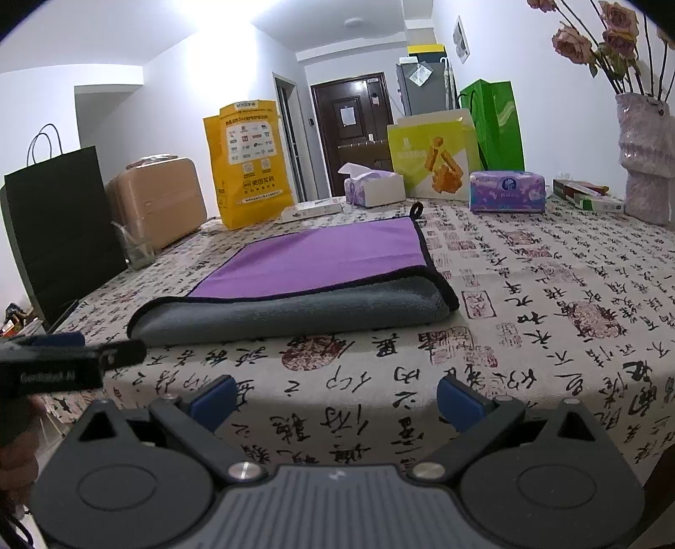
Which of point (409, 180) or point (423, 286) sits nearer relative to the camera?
point (423, 286)

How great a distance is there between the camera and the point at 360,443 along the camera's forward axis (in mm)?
167

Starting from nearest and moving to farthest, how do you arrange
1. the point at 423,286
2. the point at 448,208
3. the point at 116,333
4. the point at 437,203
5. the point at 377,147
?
the point at 423,286 < the point at 116,333 < the point at 448,208 < the point at 437,203 < the point at 377,147

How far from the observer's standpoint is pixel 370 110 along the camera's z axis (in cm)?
416.7

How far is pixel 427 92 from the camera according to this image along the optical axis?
256.2cm

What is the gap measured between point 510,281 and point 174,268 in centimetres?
52.1

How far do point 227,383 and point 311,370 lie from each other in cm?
8.3

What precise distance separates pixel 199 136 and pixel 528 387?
348.6 cm

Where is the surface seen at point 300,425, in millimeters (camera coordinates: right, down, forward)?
(-22, 70, 173)

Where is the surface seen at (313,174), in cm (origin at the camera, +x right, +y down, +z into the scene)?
(-36.2, -184.7, 418.1)

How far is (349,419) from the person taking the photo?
16.4 centimetres

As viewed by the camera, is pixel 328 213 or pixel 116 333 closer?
pixel 116 333

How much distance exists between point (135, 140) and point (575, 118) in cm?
407.8

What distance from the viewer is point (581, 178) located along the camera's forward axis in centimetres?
74.2

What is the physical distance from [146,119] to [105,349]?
3.91 meters

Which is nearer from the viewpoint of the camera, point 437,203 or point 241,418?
point 241,418

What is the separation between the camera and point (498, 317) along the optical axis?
0.21m

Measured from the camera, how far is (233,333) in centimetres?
24.1

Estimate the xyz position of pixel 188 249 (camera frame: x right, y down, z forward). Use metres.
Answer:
(-0.343, -0.126, 0.650)

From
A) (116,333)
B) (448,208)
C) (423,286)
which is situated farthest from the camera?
(448,208)

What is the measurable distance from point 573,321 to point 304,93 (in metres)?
5.01

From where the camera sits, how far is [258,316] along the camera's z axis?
0.779 feet

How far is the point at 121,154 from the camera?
113.93 inches
